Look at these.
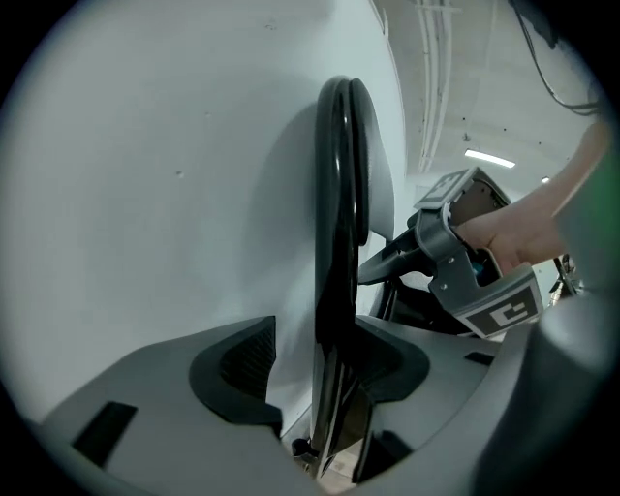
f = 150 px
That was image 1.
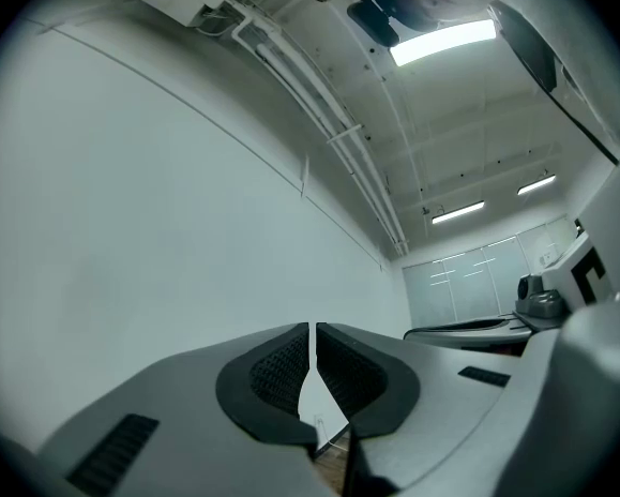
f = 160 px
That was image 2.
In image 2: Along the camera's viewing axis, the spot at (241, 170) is 0.83 metres out.
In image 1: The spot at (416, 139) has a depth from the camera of 2.11 metres.
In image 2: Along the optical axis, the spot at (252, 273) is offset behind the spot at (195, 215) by 0.18 metres.
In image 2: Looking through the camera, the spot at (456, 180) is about 2.60 metres away.
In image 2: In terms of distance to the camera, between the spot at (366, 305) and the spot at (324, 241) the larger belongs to the spot at (366, 305).
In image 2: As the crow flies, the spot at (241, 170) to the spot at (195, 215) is 0.41 metres.
